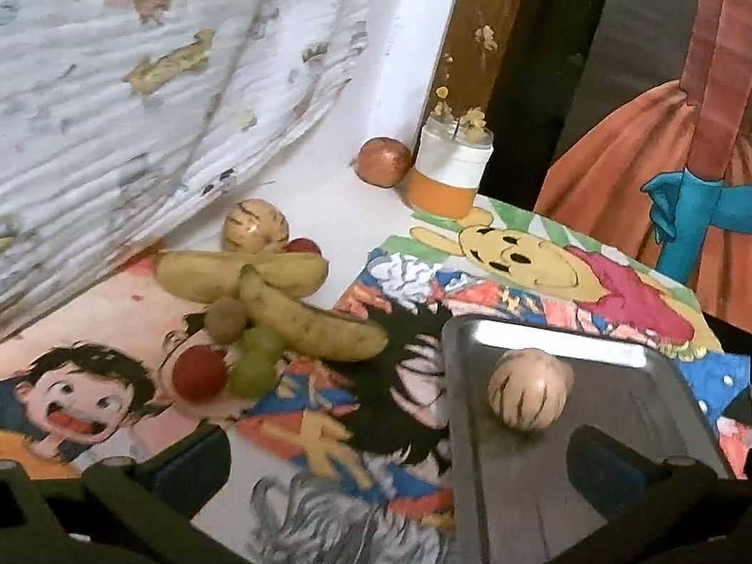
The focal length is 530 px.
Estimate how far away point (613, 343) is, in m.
0.408
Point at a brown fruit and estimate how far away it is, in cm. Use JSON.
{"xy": [225, 317], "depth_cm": 31.1}
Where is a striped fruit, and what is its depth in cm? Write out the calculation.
Position in the image: (529, 389)
Edges: (511, 429), (544, 352)
Size in the image = √((544 − 511)² + (429 − 352)²) = 84 px
Actual size ≈ 5.1 cm
Depth = focal length × actual size / size in the image = 530 × 5.1 / 84 = 32.2 cm
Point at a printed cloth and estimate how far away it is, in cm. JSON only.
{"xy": [73, 56], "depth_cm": 19.4}
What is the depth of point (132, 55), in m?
0.229
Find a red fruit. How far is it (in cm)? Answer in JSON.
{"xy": [200, 369], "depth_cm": 26.2}
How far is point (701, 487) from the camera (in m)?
0.077
